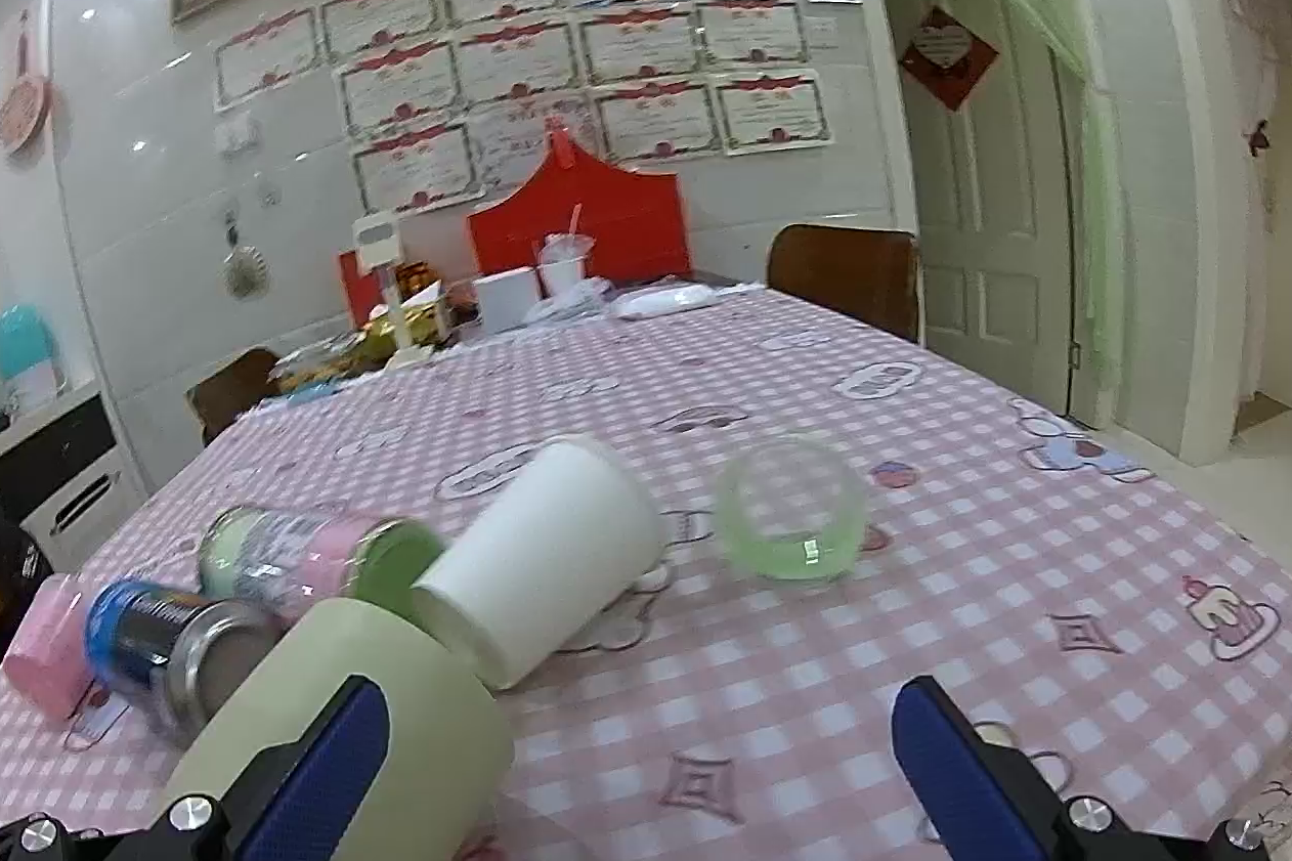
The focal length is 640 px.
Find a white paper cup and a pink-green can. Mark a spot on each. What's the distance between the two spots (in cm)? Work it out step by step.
White paper cup: pixel (576, 527), depth ≈ 22.8 cm
Pink-green can: pixel (274, 560), depth ≈ 23.6 cm
Difference across the image ≈ 13.2 cm
Depth difference = 23.6 - 22.8 = 0.8 cm
Distance = sqrt(difference across the image^2 + depth difference^2) = sqrt(13.2^2 + 0.8^2) = 13.2 cm
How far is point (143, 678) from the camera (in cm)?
19.0
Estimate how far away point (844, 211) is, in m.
1.371
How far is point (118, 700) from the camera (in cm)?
25.5
